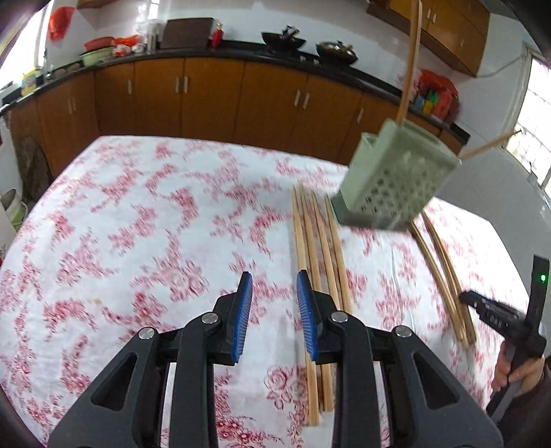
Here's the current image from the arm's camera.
Tell me if pixel 232,393 is nearer to the camera than 0.18 meters. Return a boolean.
true

Of the two, pixel 326,131 and pixel 331,217, which one is farther back?
pixel 326,131

Is pixel 108,234 or pixel 101,184 the nearer one?
pixel 108,234

distance camera pixel 259,112
A rough figure will do.
1.22 meters

